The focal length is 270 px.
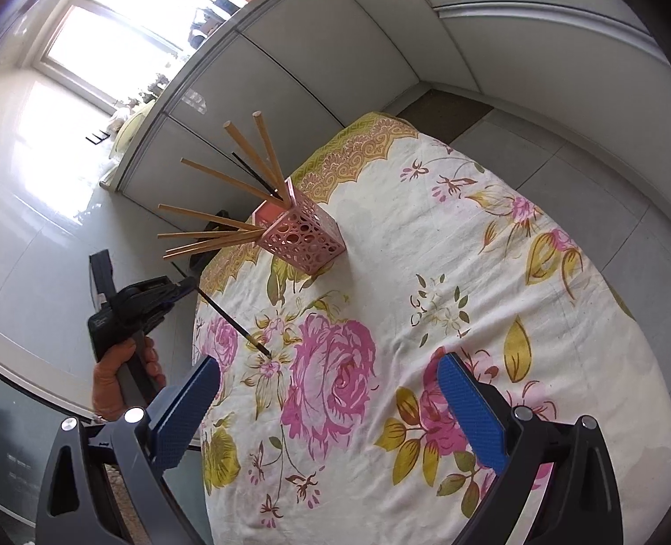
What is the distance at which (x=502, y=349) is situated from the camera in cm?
18.1

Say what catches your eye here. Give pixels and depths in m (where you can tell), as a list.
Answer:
- sunlit window (115,48)
- floral tablecloth (423,299): 0.254 m

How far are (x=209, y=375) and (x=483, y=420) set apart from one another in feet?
0.36

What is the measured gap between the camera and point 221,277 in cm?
58.9

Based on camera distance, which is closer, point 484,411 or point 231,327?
point 484,411

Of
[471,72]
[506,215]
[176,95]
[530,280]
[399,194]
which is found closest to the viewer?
[530,280]

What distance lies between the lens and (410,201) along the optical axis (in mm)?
325

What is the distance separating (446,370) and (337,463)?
7.56 inches

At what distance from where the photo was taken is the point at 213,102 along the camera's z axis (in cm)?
78.4

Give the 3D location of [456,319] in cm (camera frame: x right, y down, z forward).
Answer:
(10.7, 4.1, 22.2)

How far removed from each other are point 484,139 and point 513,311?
28.85 inches

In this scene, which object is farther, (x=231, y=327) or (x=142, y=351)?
(x=231, y=327)

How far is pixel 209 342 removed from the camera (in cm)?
49.4

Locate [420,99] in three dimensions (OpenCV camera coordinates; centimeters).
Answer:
(38.1, -77.4, 99.0)

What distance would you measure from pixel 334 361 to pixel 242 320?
0.757 ft

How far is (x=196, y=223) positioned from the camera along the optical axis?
1090mm

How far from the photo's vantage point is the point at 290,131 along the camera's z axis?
37.57 inches

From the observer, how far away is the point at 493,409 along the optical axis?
0.07 m
